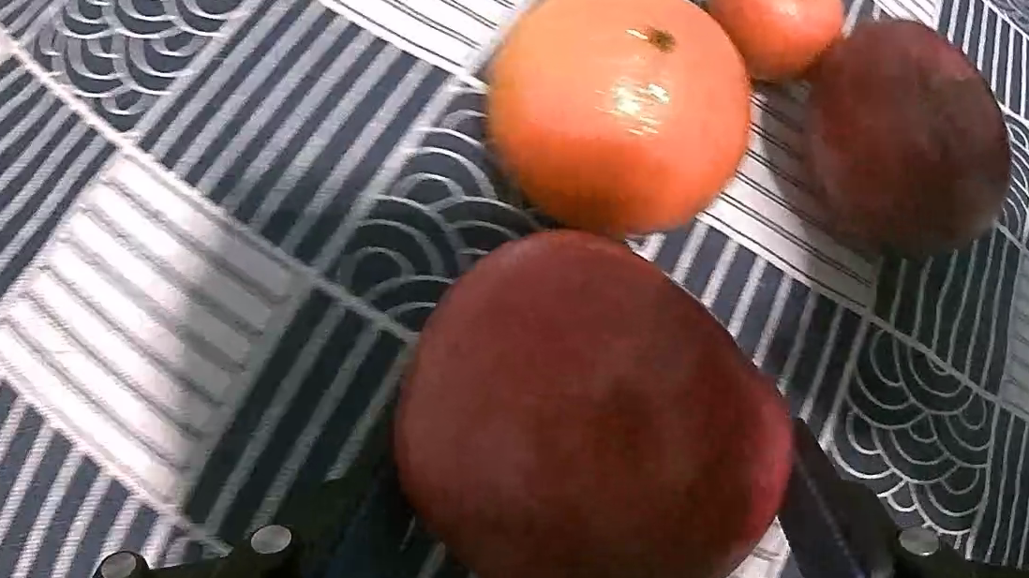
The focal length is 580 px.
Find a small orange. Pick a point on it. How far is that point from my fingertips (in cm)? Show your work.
Where the fingertips would meet: at (590, 421), depth ≈ 13.1 cm
Small orange: at (618, 107), depth ≈ 11.8 cm
Forward = object depth - fingertip depth = 11.8 - 13.1 = -1.3 cm
Right of the fingertips ≈ 0.6 cm
Down from the fingertips ≈ -6.9 cm
Straight-line distance = √(forward² + right² + down²) = √((-1.3)² + 0.6² + (-6.9)²) = 7.0 cm
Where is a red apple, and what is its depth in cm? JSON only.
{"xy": [592, 445], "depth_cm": 7.8}
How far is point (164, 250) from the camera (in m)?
0.123
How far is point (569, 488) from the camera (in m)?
0.077
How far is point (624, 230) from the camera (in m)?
0.136
